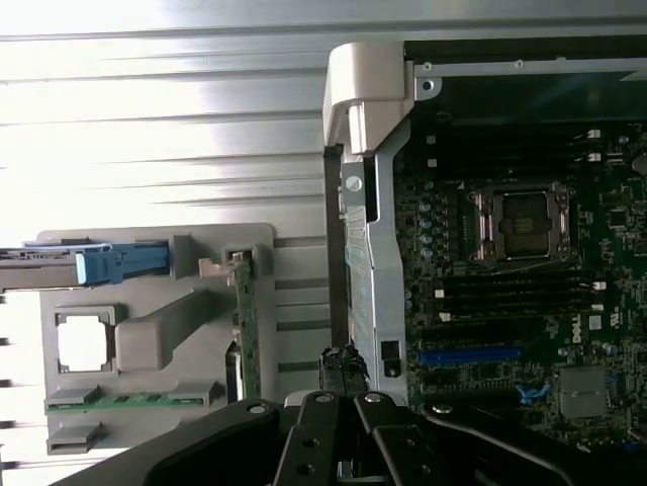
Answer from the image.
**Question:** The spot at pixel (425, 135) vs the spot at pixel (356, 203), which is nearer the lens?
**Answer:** spot at pixel (356, 203)

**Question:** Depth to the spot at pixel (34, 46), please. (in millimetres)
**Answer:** 367

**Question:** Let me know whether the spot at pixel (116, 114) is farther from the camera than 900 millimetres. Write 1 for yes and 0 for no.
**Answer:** 0

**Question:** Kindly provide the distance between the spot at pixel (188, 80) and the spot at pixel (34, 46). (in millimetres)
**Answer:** 146

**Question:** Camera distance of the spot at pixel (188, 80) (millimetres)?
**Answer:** 370

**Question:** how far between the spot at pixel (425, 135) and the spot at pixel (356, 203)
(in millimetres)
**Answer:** 164

